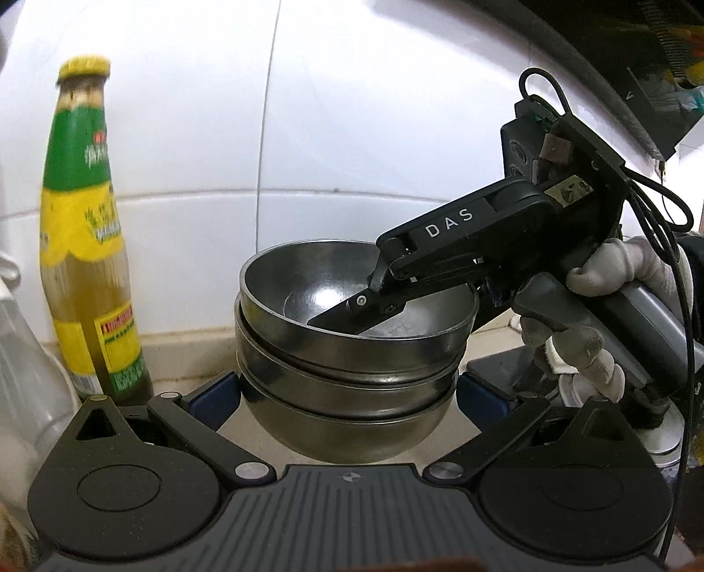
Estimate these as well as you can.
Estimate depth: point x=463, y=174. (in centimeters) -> approx. 33.5 cm
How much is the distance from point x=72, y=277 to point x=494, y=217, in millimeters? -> approx. 230 mm
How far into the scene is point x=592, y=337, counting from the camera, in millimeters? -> approx. 133 mm
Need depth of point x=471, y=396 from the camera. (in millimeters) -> approx. 116 mm
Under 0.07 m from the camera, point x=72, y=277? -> no
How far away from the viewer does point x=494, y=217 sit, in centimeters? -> approx. 12.2 cm
